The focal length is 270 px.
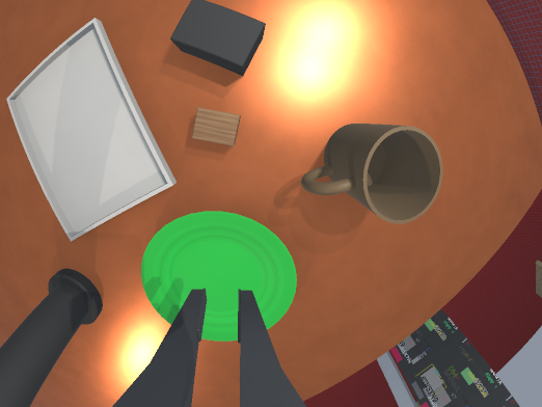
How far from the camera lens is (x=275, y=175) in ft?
0.916

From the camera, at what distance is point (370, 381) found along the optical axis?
5.919 ft

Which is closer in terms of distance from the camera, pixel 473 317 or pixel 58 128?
pixel 58 128

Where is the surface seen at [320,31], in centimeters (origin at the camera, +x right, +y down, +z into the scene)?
(5.5, -18.0, 23.8)

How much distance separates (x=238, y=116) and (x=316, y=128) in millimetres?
85

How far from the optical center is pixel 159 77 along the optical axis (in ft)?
0.778

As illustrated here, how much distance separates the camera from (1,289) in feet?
0.952

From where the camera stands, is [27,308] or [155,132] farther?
[27,308]

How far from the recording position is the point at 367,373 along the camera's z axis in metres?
1.756

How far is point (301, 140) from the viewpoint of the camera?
0.889 feet

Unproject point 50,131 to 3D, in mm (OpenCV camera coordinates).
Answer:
(-261, -89, 233)

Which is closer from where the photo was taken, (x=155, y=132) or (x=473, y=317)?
(x=155, y=132)

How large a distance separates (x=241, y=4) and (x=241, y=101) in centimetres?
10.8

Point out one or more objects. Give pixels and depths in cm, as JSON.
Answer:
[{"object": "plate", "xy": [218, 268], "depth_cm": 30.1}, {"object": "mug", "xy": [390, 169], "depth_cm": 26.7}, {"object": "block", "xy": [216, 127], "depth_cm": 23.1}, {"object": "tray", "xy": [87, 133], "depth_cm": 24.1}, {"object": "box", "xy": [218, 35], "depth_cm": 19.2}]

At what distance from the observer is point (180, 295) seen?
0.306m

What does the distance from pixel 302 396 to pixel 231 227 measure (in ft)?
1.201

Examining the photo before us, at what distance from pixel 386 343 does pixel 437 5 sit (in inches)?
19.85

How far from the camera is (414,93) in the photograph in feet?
0.869
